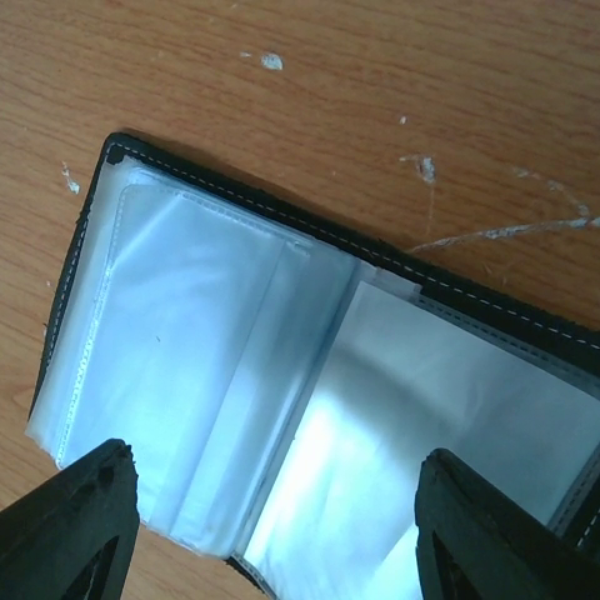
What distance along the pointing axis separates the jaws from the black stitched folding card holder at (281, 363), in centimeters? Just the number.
3.3

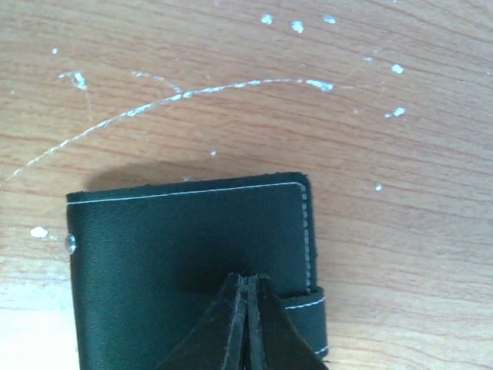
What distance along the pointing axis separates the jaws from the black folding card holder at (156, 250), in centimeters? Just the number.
0.5

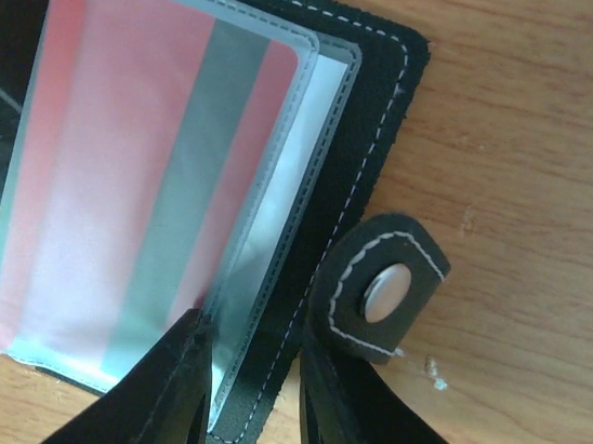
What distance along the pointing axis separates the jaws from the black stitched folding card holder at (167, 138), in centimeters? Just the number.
1.1

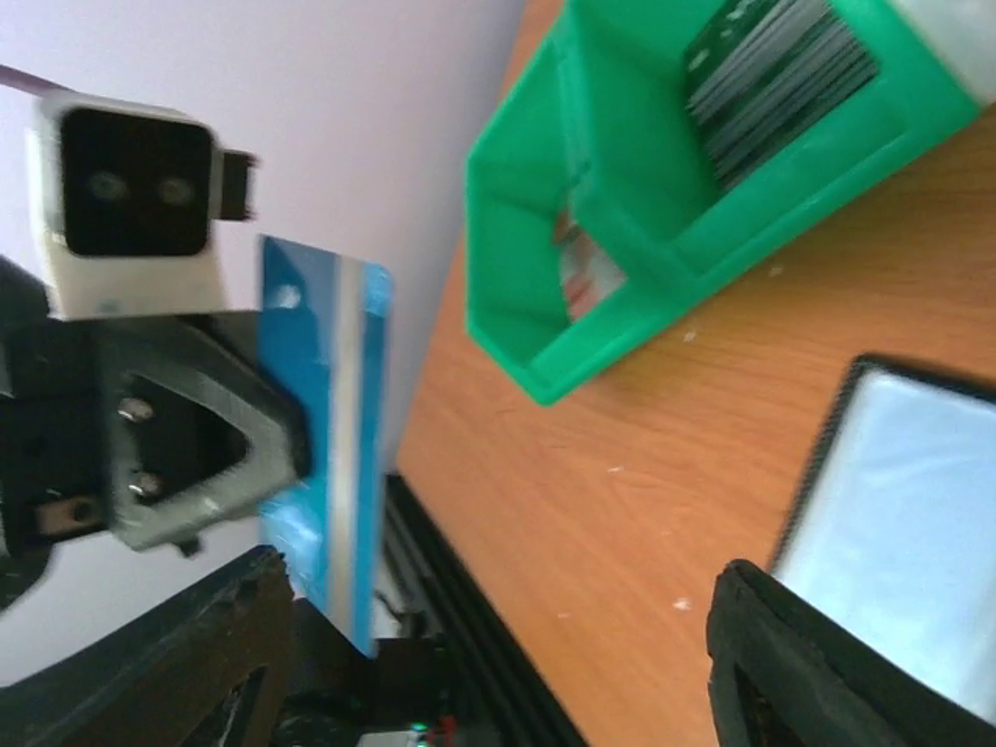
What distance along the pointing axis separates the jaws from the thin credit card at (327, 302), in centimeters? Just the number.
4.6

